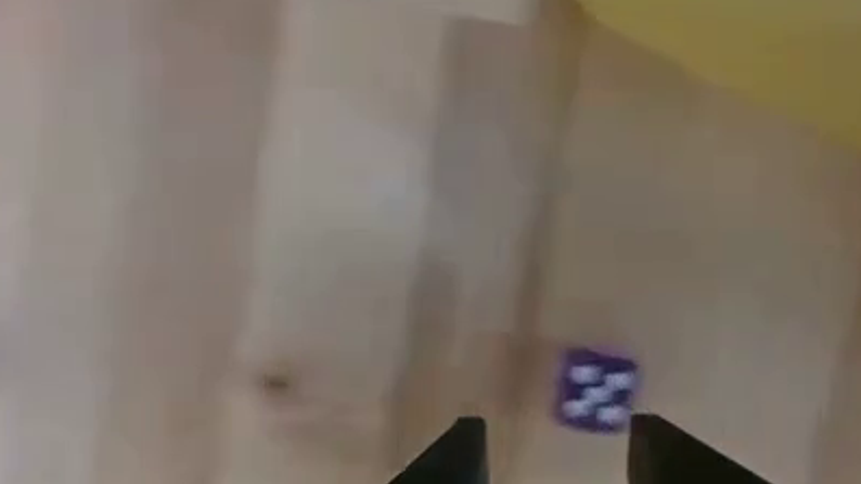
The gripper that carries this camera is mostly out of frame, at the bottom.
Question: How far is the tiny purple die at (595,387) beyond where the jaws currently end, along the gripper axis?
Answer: roughly 0.9 inches

